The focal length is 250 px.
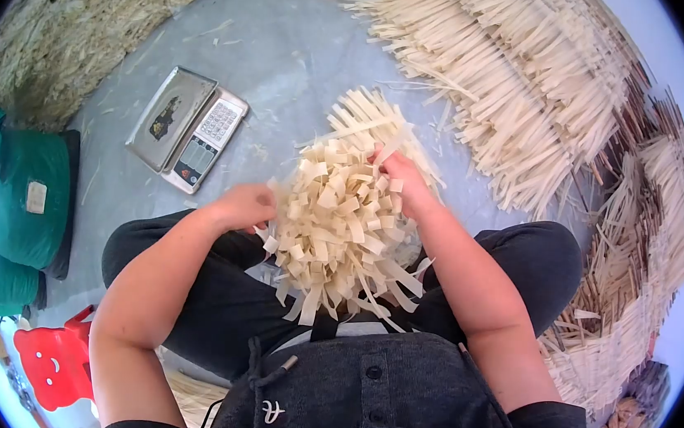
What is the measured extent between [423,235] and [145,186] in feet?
2.99

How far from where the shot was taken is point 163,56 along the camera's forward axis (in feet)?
2.44

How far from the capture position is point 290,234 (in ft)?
1.25

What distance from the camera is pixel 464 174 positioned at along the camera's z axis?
2.462ft

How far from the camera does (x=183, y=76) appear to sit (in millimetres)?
625

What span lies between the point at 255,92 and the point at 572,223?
1382 mm

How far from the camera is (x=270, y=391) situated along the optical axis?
167mm

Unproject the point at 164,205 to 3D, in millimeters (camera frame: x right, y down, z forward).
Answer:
(-606, -30, 713)

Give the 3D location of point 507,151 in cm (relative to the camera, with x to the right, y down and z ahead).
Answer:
(57.8, -21.7, 72.4)

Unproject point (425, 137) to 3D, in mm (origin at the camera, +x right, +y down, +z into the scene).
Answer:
(271, -247, 762)

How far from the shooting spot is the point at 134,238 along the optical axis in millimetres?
254

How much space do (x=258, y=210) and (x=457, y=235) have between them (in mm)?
273

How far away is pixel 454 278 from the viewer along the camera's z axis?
303 mm

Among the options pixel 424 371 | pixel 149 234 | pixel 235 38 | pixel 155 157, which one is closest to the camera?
pixel 424 371

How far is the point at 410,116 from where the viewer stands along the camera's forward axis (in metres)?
0.77

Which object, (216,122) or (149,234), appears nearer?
(149,234)

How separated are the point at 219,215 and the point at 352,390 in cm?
24.0

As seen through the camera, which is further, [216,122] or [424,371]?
[216,122]

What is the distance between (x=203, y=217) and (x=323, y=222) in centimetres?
19.1

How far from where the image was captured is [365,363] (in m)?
0.20

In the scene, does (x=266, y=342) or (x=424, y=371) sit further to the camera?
(x=266, y=342)

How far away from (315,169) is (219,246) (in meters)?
0.23

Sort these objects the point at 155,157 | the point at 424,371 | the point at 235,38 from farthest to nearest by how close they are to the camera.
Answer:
the point at 235,38, the point at 155,157, the point at 424,371
